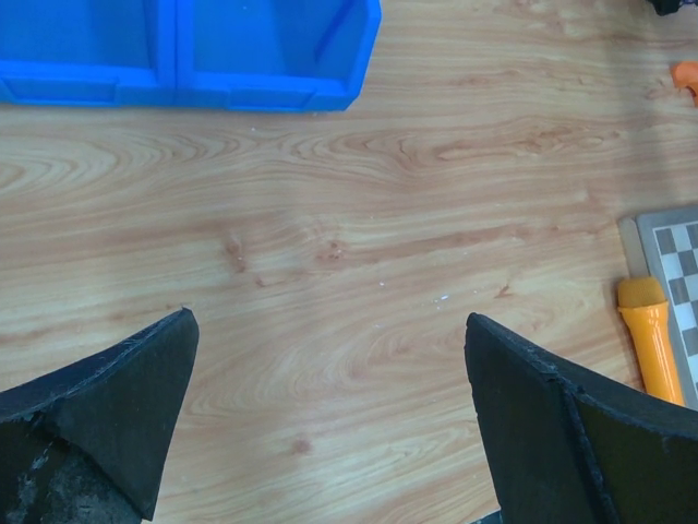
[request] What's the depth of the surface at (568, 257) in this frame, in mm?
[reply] I'd say 549 mm.
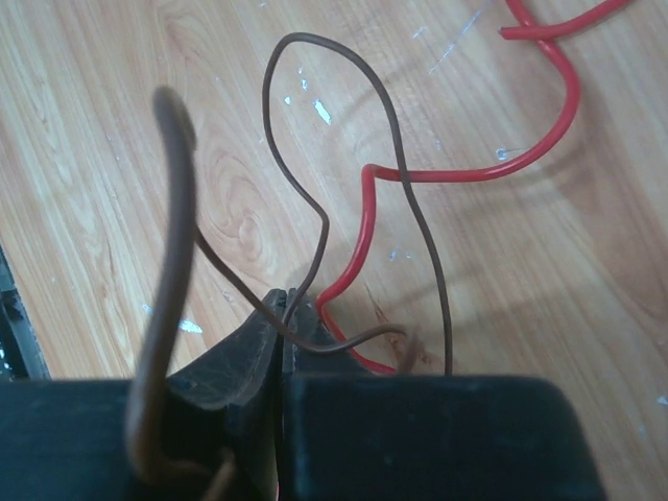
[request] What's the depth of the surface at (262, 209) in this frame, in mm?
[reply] I'd say 154 mm.
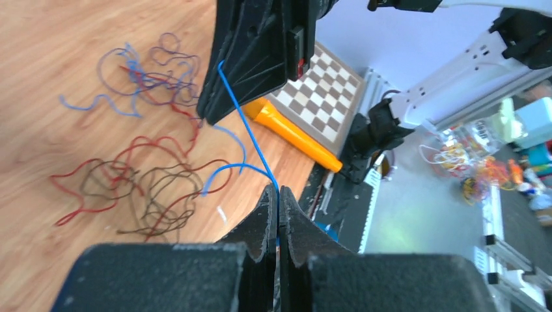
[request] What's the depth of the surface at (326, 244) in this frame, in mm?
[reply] I'd say 76 mm.
